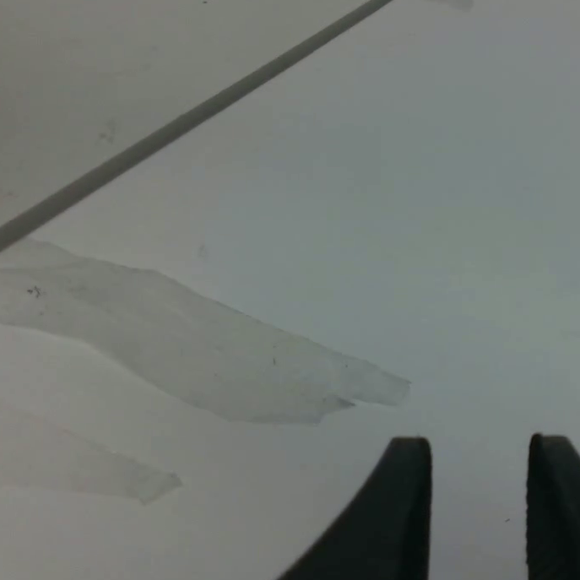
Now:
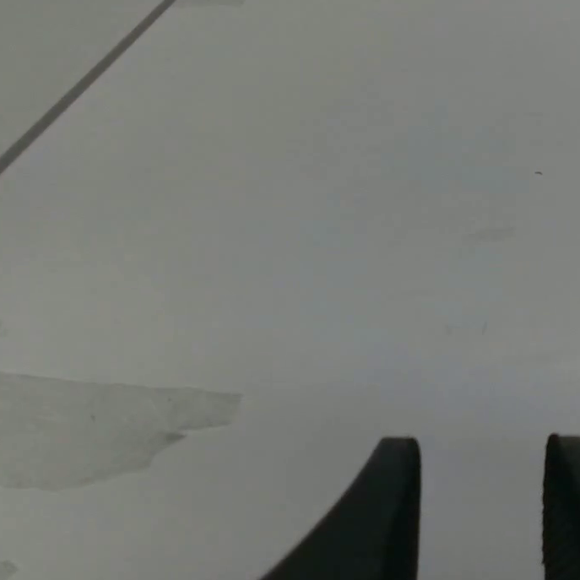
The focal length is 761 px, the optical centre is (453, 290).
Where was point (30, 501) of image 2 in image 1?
[207, 422]
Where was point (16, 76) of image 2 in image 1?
[252, 24]
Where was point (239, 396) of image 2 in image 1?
[410, 382]
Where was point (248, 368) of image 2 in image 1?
[423, 358]
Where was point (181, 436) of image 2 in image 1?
[352, 405]
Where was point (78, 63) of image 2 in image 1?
[310, 27]
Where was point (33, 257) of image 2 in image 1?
[243, 197]
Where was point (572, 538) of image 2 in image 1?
on the gripper
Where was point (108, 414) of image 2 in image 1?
[289, 363]
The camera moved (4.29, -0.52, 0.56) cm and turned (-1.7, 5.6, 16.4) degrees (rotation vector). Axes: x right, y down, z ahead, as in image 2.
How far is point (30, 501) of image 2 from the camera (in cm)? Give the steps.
Same point in image 1: (207, 422)
Lens distortion: small
With the camera's turn undone = (207, 422) rotated by (1.7, -5.6, -16.4) degrees = (171, 480)
Disparity in x = 171 − 30 = 141 px
Pixels from centre = 171 − 453 = -282 px
Depth = (focal length × move right − pixels from centre × move ahead) ÷ disparity = (761 × 4.29 − (-282) × 0.56) ÷ 141 = (3264.69 − (-157.92)) ÷ 141 = 3422.61 ÷ 141 = 24.3 cm
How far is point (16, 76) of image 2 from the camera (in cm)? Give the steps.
Same point in image 1: (252, 24)
Lens distortion: small
With the camera's turn undone = (252, 24) rotated by (1.7, -5.6, -16.4) degrees = (94, 70)
Disparity in x = 94 − 16 = 78 px
Pixels from centre = 94 − 453 = -359 px
Depth = (focal length × move right − pixels from centre × move ahead) ÷ disparity = (761 × 4.29 − (-359) × 0.56) ÷ 78 = (3264.69 − (-201.04)) ÷ 78 = 3465.73 ÷ 78 = 44.4 cm
